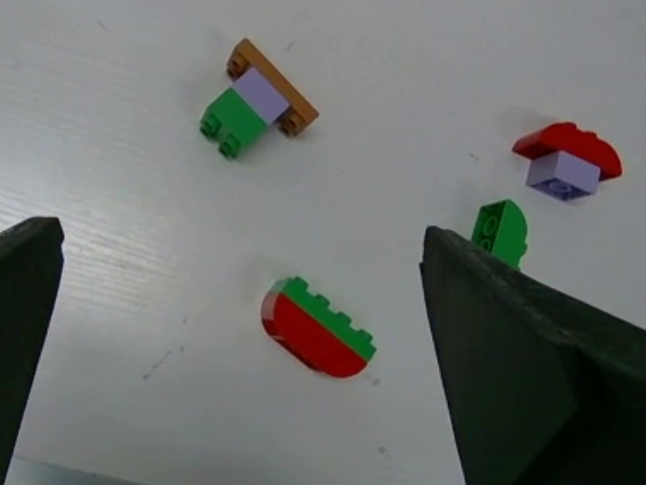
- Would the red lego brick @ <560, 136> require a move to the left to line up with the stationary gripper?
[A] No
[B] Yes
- B
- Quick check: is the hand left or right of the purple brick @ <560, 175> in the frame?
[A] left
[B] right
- A
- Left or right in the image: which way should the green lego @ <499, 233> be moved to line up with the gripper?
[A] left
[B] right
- A
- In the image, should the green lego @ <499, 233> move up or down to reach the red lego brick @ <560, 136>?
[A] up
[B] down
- A
